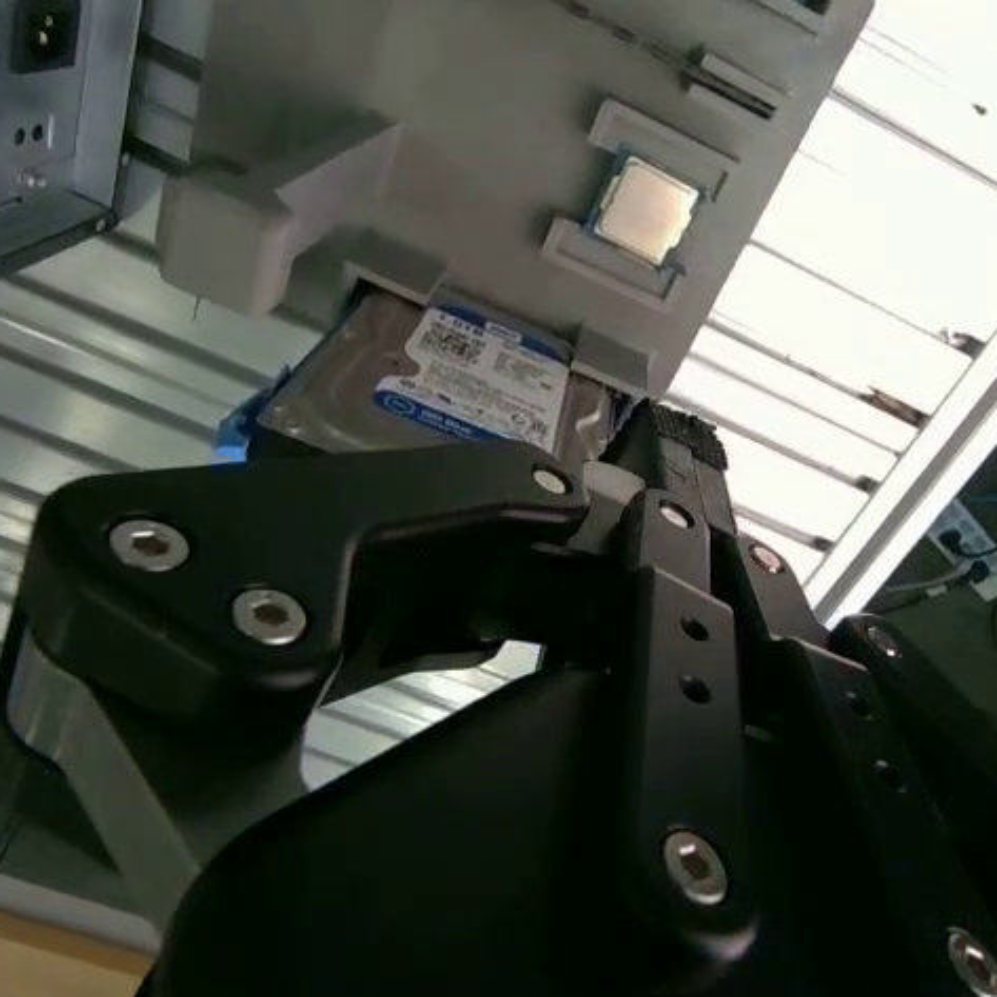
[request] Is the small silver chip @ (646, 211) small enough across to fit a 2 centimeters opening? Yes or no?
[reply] no
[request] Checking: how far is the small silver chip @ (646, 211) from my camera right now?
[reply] 12.7 inches
